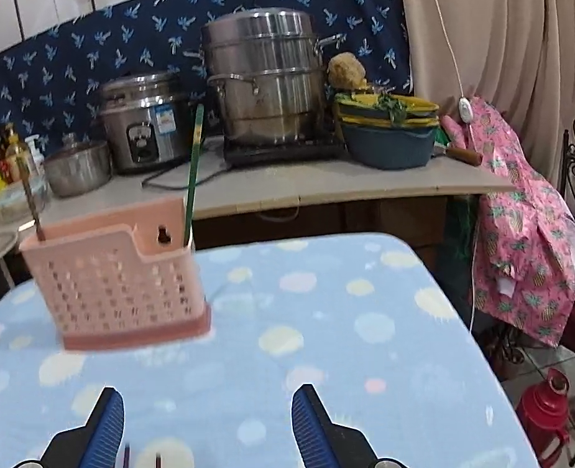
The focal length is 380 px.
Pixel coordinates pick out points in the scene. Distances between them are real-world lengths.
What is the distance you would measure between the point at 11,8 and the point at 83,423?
1.44m

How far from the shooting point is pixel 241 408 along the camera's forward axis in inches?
12.26

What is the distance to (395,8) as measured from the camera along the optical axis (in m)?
1.04

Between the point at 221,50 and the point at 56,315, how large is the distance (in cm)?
67.7

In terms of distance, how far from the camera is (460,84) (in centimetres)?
106.6

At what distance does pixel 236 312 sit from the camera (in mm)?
445

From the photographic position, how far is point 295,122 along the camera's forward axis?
86.7cm

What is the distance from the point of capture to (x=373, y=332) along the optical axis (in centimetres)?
39.3

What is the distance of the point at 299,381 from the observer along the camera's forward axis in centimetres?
33.8

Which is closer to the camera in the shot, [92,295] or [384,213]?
[92,295]

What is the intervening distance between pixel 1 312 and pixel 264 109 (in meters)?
0.67

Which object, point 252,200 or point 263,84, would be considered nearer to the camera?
point 252,200

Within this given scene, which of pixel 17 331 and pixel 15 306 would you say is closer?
pixel 17 331

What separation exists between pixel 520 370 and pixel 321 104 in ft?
3.70

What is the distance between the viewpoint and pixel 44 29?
3.366ft

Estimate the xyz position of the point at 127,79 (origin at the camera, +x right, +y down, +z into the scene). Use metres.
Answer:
(-0.375, -0.403, 0.859)

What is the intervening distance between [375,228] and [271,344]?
1.817 feet

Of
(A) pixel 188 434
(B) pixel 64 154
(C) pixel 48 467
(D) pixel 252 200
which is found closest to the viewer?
(C) pixel 48 467

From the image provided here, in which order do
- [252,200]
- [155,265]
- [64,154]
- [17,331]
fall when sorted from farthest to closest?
1. [64,154]
2. [252,200]
3. [17,331]
4. [155,265]

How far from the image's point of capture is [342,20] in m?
1.08

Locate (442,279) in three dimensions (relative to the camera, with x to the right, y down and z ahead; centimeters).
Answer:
(43.7, 10.8, 101.6)

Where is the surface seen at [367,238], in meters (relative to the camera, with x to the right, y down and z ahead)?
(0.126, 0.005, 0.596)

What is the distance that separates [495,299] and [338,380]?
2.405ft
